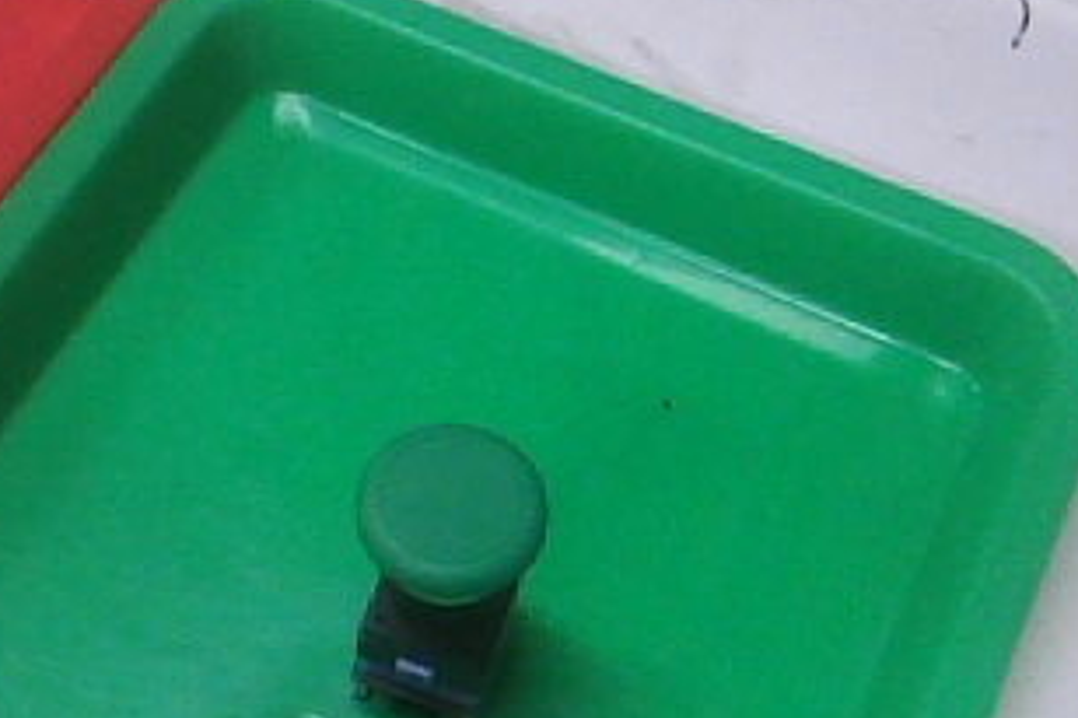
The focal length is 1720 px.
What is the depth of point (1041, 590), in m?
0.413
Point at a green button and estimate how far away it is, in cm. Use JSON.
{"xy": [453, 509], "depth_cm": 33.3}
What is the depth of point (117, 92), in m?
0.444
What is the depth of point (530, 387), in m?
0.437
